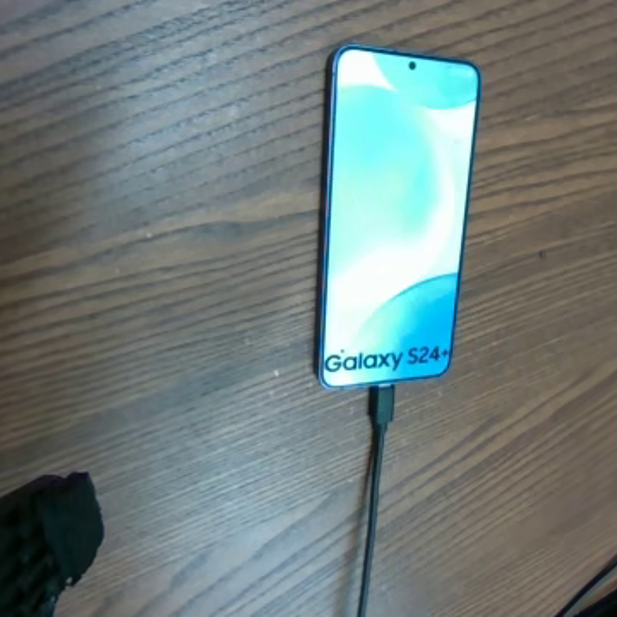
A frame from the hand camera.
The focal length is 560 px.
**Question:** Measure the phone located at (403,95) for me, longest side.
**Answer:** Somewhere around 15.7 centimeters.

